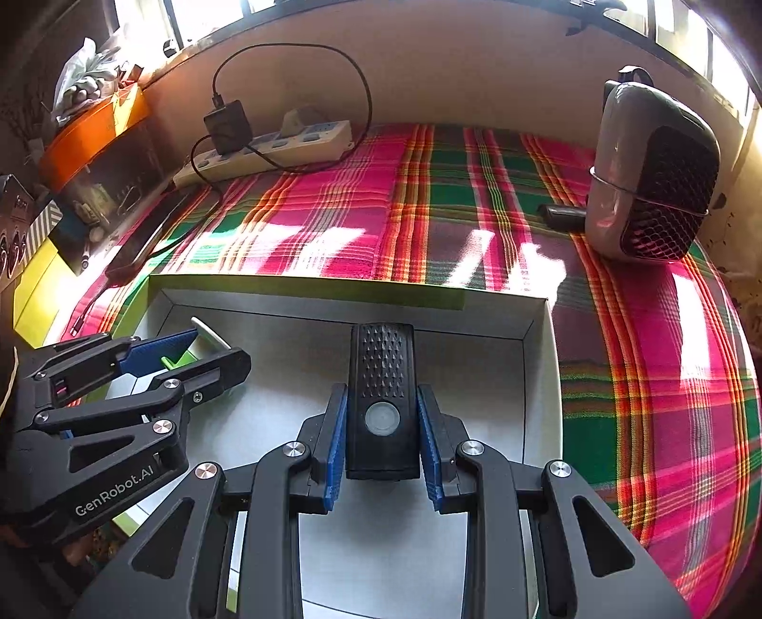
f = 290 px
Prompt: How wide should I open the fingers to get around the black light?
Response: Around 27mm.

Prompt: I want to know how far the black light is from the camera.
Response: Around 112mm.

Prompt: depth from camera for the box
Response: Around 139mm.

